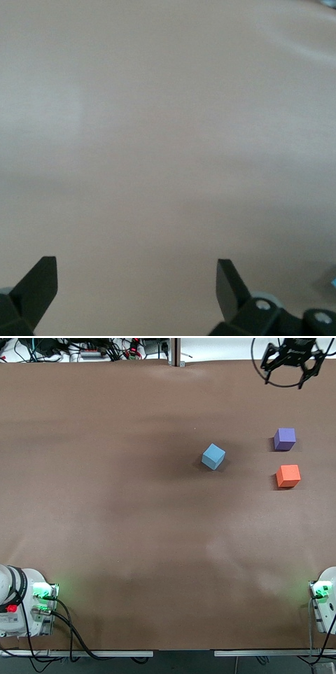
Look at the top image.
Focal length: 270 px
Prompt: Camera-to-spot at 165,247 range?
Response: approx. 510 millimeters

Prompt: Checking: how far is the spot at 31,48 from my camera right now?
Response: approx. 466 millimeters

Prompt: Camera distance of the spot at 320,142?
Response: approx. 493 millimeters

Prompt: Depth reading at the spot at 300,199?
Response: approx. 504 millimeters

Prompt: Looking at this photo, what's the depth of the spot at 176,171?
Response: approx. 496 millimeters

